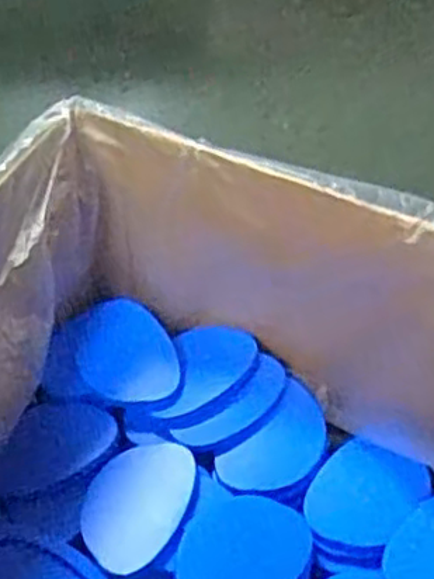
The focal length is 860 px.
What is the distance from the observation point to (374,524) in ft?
1.88

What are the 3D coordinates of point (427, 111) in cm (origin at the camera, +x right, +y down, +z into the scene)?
(56.5, -48.0, 237.0)

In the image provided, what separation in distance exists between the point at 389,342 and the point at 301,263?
75 millimetres

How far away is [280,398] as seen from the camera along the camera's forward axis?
61.8 cm

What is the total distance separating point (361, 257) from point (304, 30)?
1.99 meters

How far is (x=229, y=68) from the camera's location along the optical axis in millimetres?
2543

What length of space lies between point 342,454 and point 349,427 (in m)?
0.02

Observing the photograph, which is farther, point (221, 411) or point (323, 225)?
point (221, 411)

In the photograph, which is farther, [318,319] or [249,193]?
[318,319]

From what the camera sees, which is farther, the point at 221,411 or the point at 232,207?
the point at 221,411

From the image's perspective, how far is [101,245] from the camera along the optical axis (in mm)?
635

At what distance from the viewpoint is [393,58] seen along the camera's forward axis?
2388 millimetres

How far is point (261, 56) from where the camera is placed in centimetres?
245.2

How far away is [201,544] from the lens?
55.2cm

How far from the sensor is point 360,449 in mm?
602

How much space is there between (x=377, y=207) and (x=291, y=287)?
0.372ft

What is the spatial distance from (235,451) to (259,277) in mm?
122

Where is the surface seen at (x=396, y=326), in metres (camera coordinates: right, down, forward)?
(0.111, 0.023, 0.545)

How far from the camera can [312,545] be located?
56.3 cm

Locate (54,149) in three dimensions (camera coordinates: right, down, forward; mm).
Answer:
(-102, -87, 528)

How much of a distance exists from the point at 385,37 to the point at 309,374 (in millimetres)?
1938
